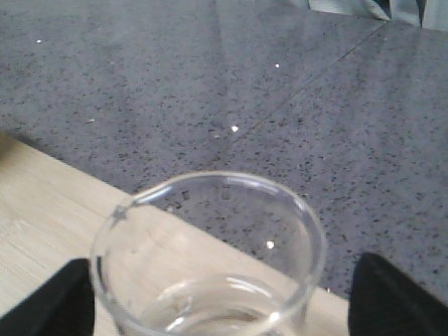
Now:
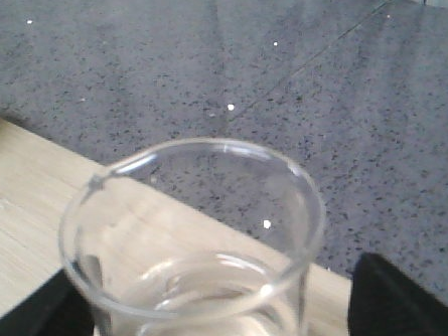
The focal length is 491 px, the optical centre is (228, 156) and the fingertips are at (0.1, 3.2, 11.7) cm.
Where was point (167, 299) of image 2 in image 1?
[179, 318]
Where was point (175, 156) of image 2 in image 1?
[190, 187]
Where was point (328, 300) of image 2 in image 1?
[328, 320]
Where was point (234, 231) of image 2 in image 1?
[239, 253]
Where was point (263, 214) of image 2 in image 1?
[266, 235]
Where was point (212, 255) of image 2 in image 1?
[223, 278]
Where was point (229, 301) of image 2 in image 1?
[239, 325]
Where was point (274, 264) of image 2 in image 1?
[280, 288]
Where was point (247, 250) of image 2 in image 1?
[253, 273]
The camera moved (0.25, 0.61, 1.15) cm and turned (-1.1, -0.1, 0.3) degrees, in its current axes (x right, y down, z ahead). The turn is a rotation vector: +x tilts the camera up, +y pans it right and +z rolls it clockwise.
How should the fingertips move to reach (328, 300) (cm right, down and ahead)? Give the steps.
Match in image 1: (328, 320)
Lens distortion: small
Without the rotation = (328, 320) rotated by (1.1, 0.1, -0.3) degrees = (329, 309)
Disparity in y = 309 - 300 = 9 px, too small to triangulate
Depth ≈ 14.5 cm
Right of the camera = (x - centre x) · depth / focal length = (328 - 228) · 14.5 / 491 = 3.0 cm
Down from the camera = (y - centre y) · depth / focal length = (300 - 156) · 14.5 / 491 = 4.3 cm
Offset = (right, down, depth) - fingertips = (3.0, 4.3, 14.5) - (0.1, 3.2, 11.7) = (2.9, 1.1, 2.8) cm
Would closing now pinch that exact spot? no
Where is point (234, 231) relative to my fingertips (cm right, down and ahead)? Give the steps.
Match in image 1: (239, 253)
Lens distortion: small
Without the rotation = (239, 253) rotated by (1.1, 0.1, -0.3) degrees = (240, 243)
Disparity in y = 243 - 231 = 12 px
Pixels from centre = 243 - 156 = 87 px
Depth = (focal length · move down - pixels from centre · move ahead) / disparity = (491 · 0.61 - 87 · 1.15) / 12 = (299.51 - 100.05) / 12 = 199.46 / 12 = 16.6 cm
Right of the camera = (x - centre x) · depth / focal length = (234 - 228) · 16.6 / 491 = 0.2 cm
Down from the camera = (y - centre y) · depth / focal length = (231 - 156) · 16.6 / 491 = 2.5 cm
Offset = (right, down, depth) - fingertips = (0.2, 2.5, 16.6) - (0.1, 3.2, 11.7) = (0.1, -0.7, 4.9) cm
Would closing now pinch that exact spot? no
